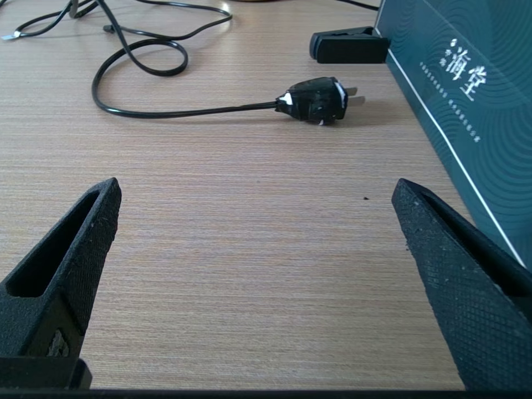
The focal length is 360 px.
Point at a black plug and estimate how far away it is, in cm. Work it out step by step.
Pixel: (315, 101)
Edge pixels: (276, 100), (364, 100)
Size in pixels = 364 - 276 = 88 px
Actual size ≈ 5.9 cm
Depth = focal length * actual size / size in pixels = 360 * 5.9 / 88 = 24.1 cm
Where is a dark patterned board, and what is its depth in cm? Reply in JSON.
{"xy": [485, 54], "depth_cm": 17.2}
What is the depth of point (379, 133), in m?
0.229
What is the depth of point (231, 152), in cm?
22.3
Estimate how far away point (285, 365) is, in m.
0.133
